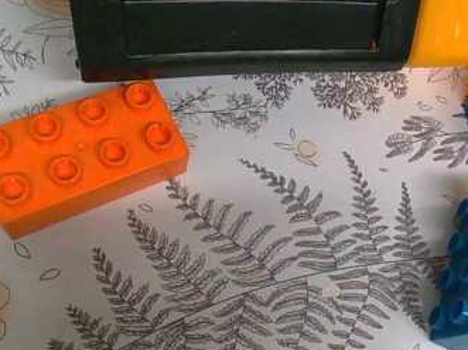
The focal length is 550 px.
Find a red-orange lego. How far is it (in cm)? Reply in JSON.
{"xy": [75, 155], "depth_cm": 17.8}
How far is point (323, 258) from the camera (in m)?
0.212
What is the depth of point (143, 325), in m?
0.187
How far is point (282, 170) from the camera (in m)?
0.218
